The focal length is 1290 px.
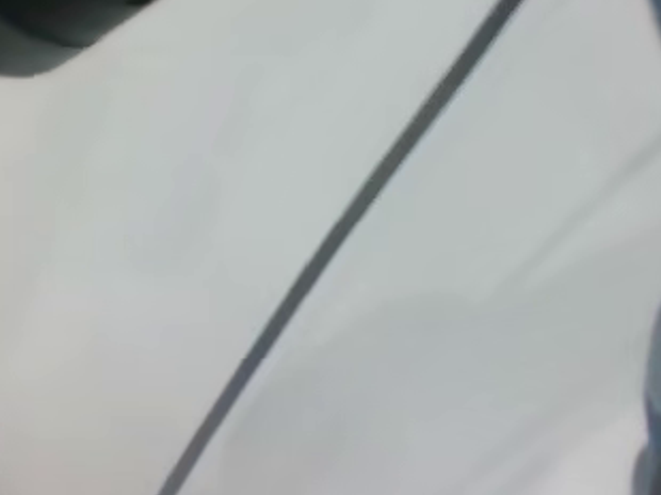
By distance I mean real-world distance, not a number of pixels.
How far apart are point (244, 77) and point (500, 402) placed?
0.193 m

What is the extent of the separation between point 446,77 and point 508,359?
0.106 metres

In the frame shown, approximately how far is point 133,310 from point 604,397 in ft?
0.775

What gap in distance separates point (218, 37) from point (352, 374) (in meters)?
0.175

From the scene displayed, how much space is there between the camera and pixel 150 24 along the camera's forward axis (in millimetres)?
593

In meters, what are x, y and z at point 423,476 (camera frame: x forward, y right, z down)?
(0.433, 0.031, 0.076)

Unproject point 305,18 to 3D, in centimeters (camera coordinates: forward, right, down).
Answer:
(51.8, -1.0, -9.2)

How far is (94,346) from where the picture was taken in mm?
571

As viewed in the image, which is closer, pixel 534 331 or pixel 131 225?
pixel 534 331

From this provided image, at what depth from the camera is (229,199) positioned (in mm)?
529

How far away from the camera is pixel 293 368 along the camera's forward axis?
48.4 centimetres

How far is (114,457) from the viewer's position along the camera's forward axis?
21.56 inches

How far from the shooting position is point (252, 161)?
1.716ft

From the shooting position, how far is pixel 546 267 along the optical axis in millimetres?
414

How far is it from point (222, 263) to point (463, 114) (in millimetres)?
127

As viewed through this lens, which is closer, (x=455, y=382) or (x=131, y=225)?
(x=455, y=382)

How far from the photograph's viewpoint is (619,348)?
0.391m

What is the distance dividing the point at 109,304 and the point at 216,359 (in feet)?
0.258

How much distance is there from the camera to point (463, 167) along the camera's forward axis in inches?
17.55

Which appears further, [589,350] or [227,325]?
[227,325]

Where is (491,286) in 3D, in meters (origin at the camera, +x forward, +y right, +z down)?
(0.428, 0.053, 0.013)
